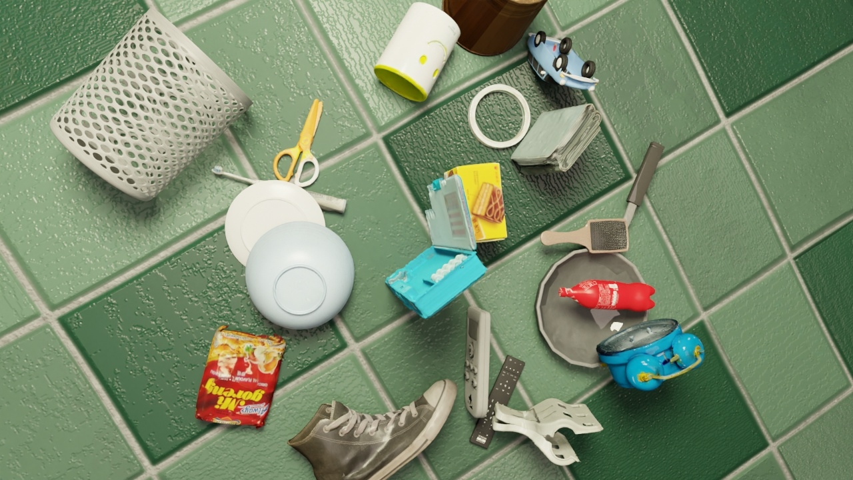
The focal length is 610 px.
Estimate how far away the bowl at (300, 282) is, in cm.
81.1
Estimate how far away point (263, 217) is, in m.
0.831
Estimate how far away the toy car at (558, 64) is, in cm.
85.9
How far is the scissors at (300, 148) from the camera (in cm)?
85.3
